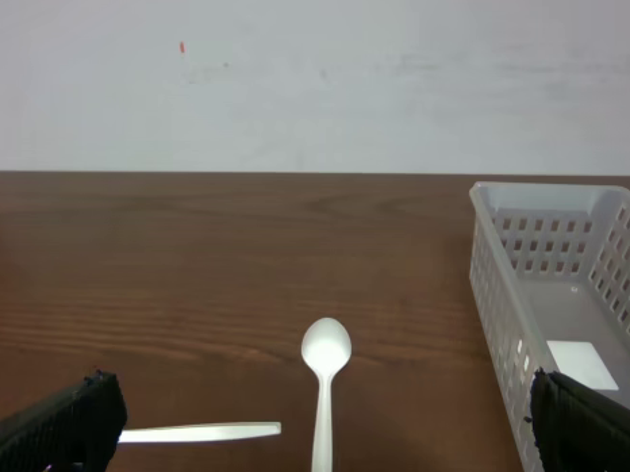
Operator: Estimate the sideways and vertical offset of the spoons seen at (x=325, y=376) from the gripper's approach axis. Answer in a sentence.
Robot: Aligning the claw with the spoons seen at (x=325, y=376) in the tool frame takes 0.002 meters to the right and 0.147 meters down.
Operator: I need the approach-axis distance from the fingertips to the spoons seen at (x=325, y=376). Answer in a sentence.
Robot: Along where the gripper points, the separation between its tips and the spoons seen at (x=325, y=376) is 0.162 meters.
